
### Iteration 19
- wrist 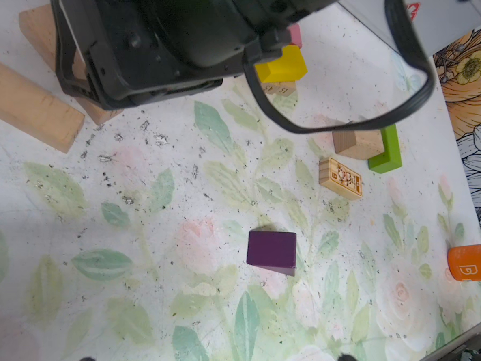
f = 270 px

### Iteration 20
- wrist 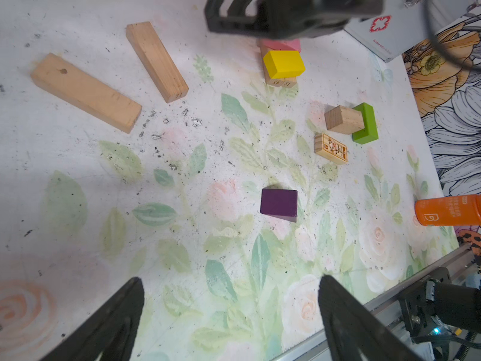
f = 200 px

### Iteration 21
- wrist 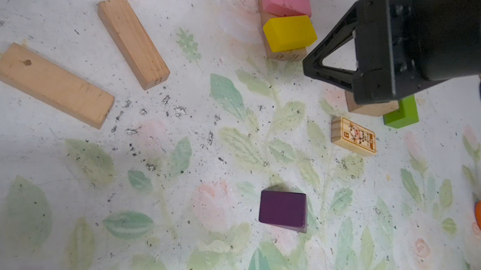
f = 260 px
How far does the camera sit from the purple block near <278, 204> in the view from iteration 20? roughly 0.238 m
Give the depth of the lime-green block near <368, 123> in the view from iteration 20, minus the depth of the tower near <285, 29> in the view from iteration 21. 0.074 m
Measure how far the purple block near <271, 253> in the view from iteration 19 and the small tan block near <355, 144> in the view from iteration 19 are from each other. roughly 0.182 m
